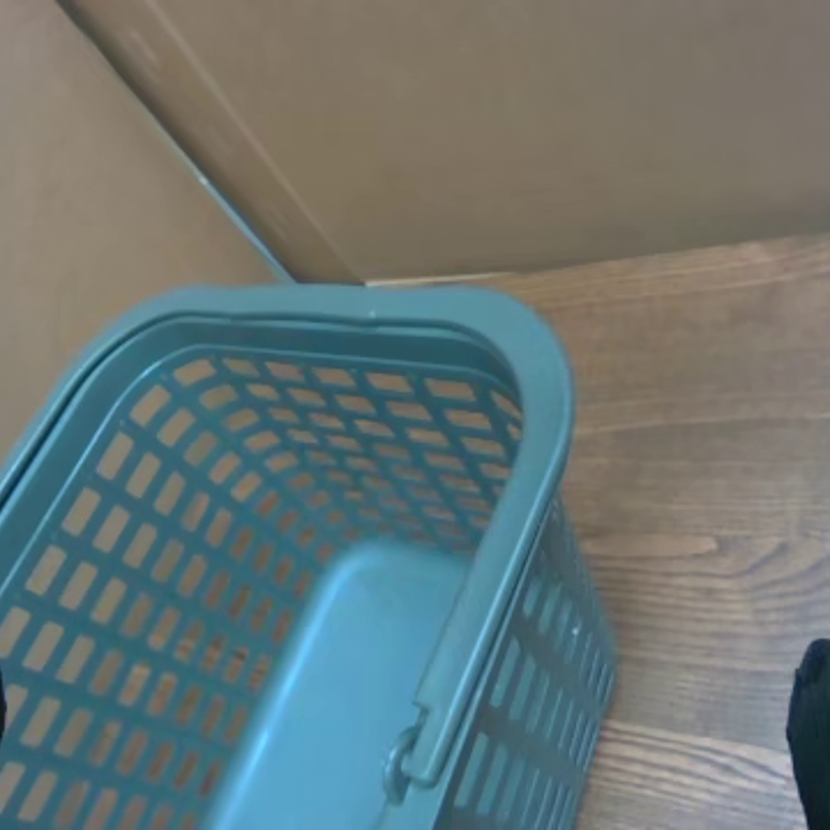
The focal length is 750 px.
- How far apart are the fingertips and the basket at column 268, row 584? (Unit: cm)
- 44.8 centimetres
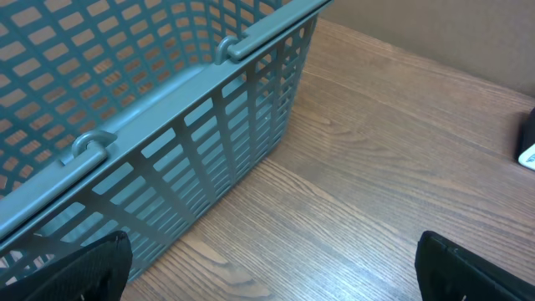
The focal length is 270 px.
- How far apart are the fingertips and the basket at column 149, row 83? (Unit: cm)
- 43.5 centimetres
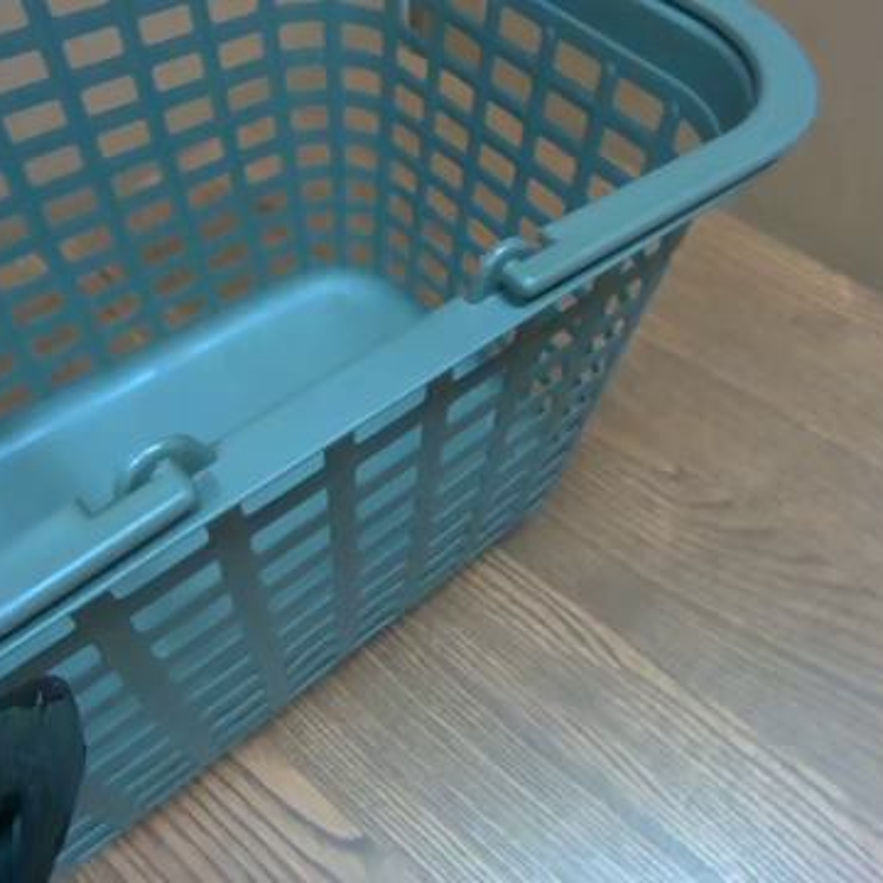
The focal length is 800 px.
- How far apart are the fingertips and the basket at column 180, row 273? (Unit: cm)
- 42.8 centimetres
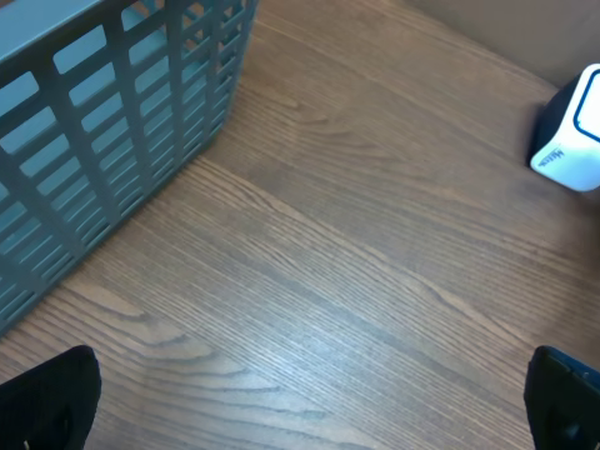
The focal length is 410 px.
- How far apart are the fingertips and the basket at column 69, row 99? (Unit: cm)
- 16.7 centimetres
